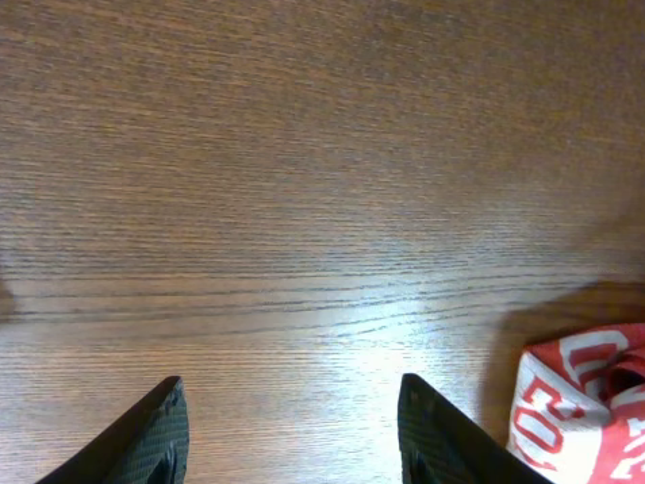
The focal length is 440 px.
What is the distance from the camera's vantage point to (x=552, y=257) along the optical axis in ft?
0.766

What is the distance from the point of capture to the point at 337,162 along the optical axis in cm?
18.0

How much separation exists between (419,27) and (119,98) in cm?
11.4

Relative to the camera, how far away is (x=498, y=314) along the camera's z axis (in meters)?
0.238

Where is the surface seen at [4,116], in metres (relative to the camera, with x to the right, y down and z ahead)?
(-0.107, -0.042, 0.141)

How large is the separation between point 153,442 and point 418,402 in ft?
0.154

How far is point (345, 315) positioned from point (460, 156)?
0.089m

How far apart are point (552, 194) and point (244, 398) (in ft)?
0.591

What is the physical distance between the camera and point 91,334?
18.0 cm

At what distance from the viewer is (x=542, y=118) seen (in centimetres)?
19.9

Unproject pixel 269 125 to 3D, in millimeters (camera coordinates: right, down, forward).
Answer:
(-20, -45, 167)

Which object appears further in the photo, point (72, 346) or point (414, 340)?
point (414, 340)

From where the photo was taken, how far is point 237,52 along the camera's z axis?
15.4 cm

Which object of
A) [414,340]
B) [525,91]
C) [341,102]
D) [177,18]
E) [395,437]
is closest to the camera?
[177,18]

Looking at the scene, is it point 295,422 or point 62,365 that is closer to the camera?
point 62,365

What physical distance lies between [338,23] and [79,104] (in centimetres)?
9.6

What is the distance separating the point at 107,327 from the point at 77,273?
27mm

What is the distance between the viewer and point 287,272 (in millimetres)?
194

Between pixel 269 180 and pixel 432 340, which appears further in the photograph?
pixel 432 340

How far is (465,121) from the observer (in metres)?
0.189

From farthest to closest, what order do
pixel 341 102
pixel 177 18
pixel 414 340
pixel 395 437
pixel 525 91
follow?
1. pixel 395 437
2. pixel 414 340
3. pixel 525 91
4. pixel 341 102
5. pixel 177 18

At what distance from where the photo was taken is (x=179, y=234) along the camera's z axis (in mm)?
174

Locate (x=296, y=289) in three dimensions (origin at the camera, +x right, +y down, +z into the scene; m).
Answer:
(-0.012, 0.022, 0.199)
